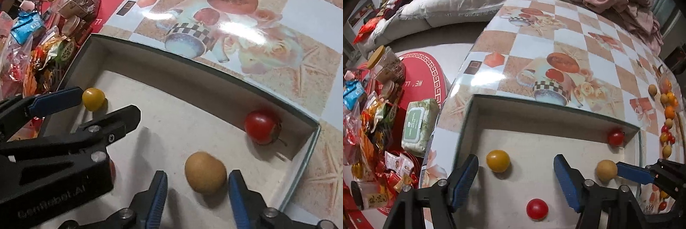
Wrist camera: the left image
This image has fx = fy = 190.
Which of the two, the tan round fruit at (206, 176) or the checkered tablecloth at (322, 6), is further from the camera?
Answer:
The checkered tablecloth.
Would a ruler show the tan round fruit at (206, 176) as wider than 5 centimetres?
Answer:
No.
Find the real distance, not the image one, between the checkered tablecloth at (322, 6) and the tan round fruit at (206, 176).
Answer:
Approximately 193 millimetres.
